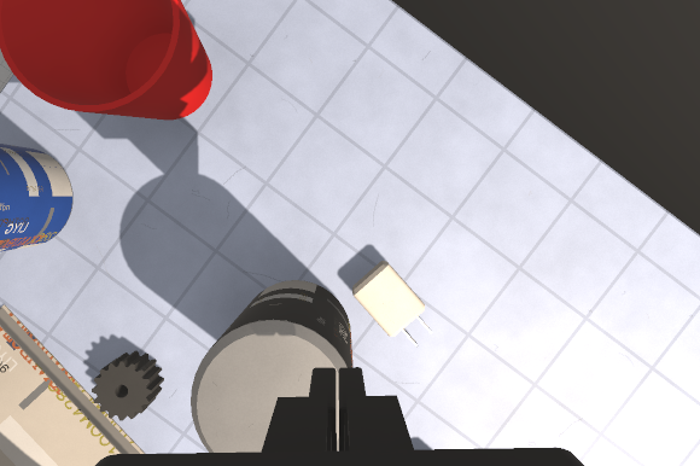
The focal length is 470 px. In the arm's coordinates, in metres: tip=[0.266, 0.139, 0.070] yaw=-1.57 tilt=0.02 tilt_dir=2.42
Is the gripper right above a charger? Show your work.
Charger: at (389, 300)
Spot straight below the gripper: (338, 363)
Offset right in the image ≈ 0.032 m
Offset up in the image ≈ 0.008 m
Image right, in the arm's axes = (cos(yaw), sin(yaw)) = (cos(-1.57), sin(-1.57)) = (0.001, -1.000)
Image up, in the arm's axes = (-sin(yaw), cos(yaw)) = (1.000, 0.001)
Move = offset right · image right + offset up · image up = 0.032 · (0.001, -1.000) + 0.008 · (1.000, 0.001) = (0.008, -0.032) m
Target = tip + move = (0.266, 0.139) + (0.008, -0.032) = (0.274, 0.107) m
Length of the move = √(0.008² + (-0.032)²) = 0.033 m
Lined up (within 0.02 m)? 0.033 ≥ 0.02, so no
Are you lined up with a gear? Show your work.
Gear: at (128, 385)
Spot straight below the gripper: (338, 363)
Offset right in the image ≈ -0.134 m
Offset up in the image ≈ -0.045 m
Image right, in the arm's axes = (cos(yaw), sin(yaw)) = (cos(-1.57), sin(-1.57)) = (0.001, -1.000)
Image up, in the arm's axes = (-sin(yaw), cos(yaw)) = (1.000, 0.001)
Move = offset right · image right + offset up · image up = -0.134 · (0.001, -1.000) + (-0.045) · (1.000, 0.001) = (-0.045, 0.134) m
Target = tip + move = (0.266, 0.139) + (-0.045, 0.134) = (0.221, 0.273) m
Length of the move = √((-0.045)² + 0.134²) = 0.141 m
Lined up (within 0.02 m)? 0.141 ≥ 0.02, so no
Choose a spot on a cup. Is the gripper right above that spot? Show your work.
Cup: at (100, 27)
Spot straight below the gripper: (338, 363)
Offset right in the image ≈ -0.138 m
Offset up in the image ≈ 0.174 m
Image right, in the arm's axes = (cos(yaw), sin(yaw)) = (cos(-1.57), sin(-1.57)) = (0.001, -1.000)
Image up, in the arm's axes = (-sin(yaw), cos(yaw)) = (1.000, 0.001)
Move = offset right · image right + offset up · image up = -0.138 · (0.001, -1.000) + 0.174 · (1.000, 0.001) = (0.174, 0.138) m
Target = tip + move = (0.266, 0.139) + (0.174, 0.138) = (0.440, 0.277) m
Length of the move = √(0.174² + 0.138²) = 0.222 m
Lined up (within 0.02 m)? 0.222 ≥ 0.02, so no
